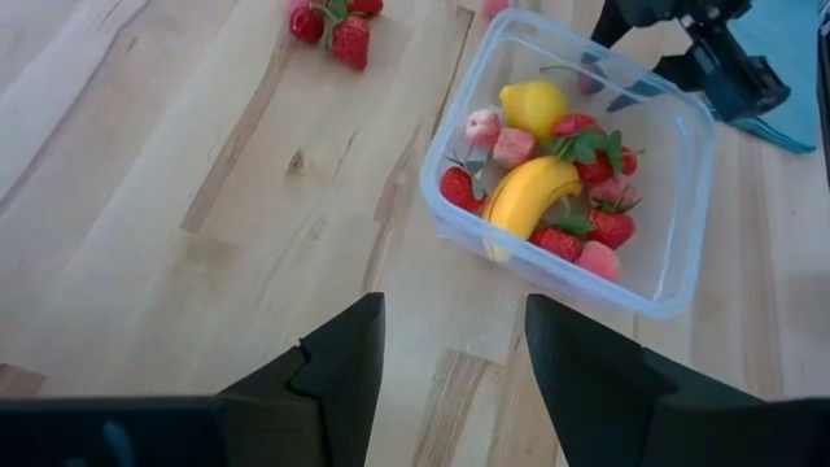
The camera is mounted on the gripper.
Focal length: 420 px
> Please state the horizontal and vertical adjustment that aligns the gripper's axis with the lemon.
7.3 centimetres to the right; 4.5 centimetres up.
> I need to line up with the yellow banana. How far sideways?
6.0 centimetres to the right.
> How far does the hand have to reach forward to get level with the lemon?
Approx. 21.5 centimetres.
